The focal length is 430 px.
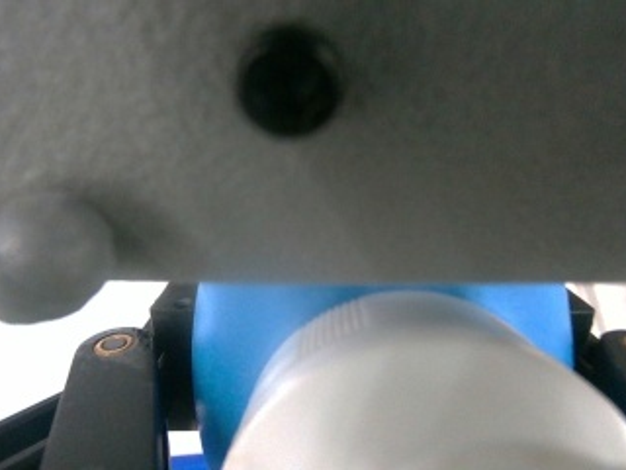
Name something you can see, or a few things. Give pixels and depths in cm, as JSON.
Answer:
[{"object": "blue shoulder", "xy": [245, 339], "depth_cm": 7.5}]

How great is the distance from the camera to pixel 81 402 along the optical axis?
0.214 feet

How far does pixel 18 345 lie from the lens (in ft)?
1.06

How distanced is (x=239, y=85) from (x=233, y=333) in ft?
0.15

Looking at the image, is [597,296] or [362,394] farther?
[597,296]

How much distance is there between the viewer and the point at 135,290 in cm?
32.3

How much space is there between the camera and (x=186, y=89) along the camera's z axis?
0.04 m

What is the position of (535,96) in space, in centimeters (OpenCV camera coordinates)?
(2.3, -1.4, 4.3)

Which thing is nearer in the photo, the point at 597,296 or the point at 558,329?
the point at 558,329

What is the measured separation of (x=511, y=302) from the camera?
0.07 meters

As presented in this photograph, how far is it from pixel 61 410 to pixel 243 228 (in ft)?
0.14

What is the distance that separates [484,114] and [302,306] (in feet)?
0.14

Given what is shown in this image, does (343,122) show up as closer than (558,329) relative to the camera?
Yes

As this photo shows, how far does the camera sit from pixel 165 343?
0.277 ft

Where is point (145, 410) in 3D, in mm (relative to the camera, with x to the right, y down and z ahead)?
(-25, 27, 64)

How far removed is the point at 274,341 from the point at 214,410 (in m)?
0.02

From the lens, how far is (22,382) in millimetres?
326

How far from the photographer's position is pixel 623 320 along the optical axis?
38.7cm
